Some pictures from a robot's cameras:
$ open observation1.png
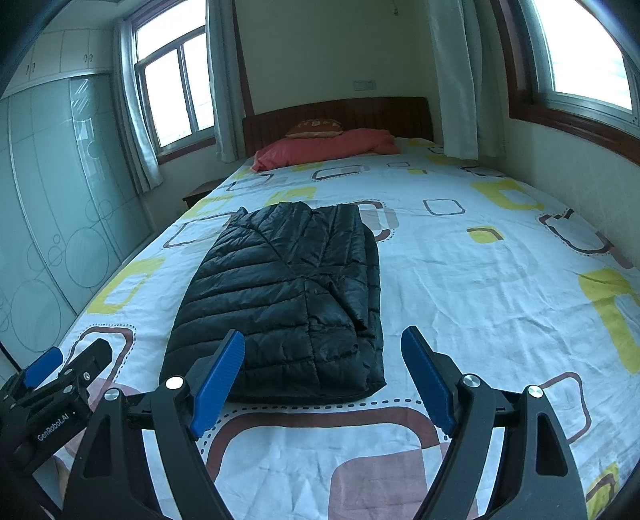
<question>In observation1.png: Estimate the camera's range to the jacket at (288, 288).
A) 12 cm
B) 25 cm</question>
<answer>B)</answer>
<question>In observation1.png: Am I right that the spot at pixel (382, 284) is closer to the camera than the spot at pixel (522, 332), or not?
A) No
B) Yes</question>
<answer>A)</answer>
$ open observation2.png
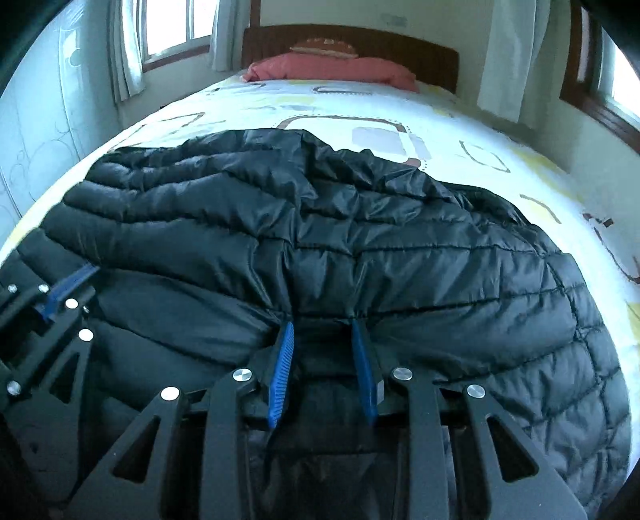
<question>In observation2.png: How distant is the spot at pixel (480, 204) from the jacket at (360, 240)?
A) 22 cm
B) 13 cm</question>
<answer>B)</answer>
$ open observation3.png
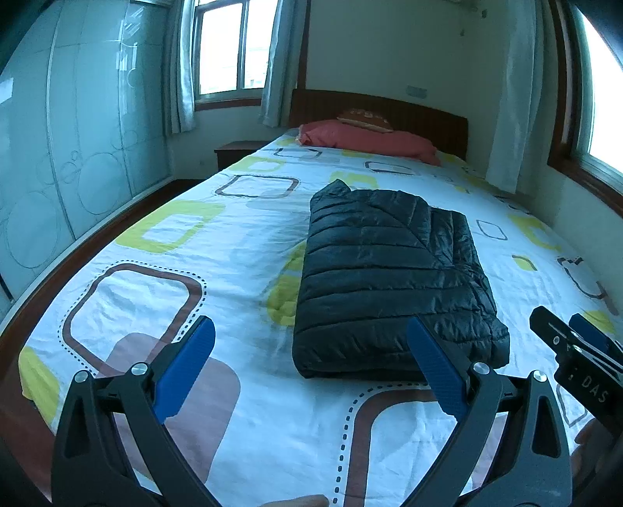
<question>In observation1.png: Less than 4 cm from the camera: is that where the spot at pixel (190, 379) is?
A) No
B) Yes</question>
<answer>A)</answer>
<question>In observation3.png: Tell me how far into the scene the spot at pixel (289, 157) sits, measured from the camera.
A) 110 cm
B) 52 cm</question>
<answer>A)</answer>
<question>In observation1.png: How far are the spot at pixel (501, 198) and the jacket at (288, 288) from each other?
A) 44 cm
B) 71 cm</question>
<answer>B)</answer>
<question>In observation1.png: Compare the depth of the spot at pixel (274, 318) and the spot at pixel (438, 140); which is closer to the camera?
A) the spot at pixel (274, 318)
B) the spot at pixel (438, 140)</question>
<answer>A)</answer>
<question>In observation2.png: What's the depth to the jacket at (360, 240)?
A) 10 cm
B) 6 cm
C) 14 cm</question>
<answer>C)</answer>
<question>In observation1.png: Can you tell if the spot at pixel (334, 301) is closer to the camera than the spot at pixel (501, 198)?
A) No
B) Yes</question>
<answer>B)</answer>
